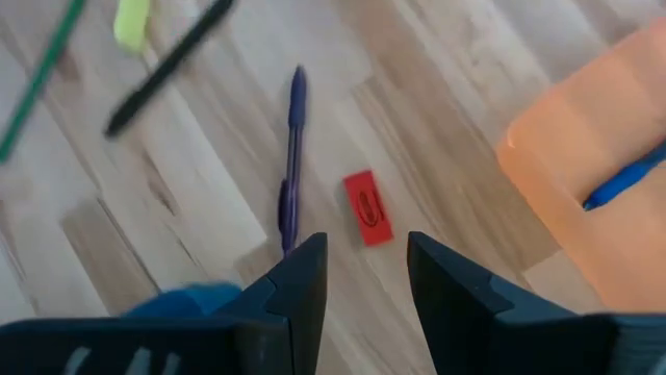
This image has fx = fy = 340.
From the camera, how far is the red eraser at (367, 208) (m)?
0.230m
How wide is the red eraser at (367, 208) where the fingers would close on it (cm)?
2.0cm
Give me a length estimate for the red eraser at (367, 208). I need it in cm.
5.1cm
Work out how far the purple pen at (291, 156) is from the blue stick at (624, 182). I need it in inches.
8.6in
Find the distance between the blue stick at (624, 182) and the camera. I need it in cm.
21.3cm
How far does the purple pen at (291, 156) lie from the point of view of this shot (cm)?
23.8cm
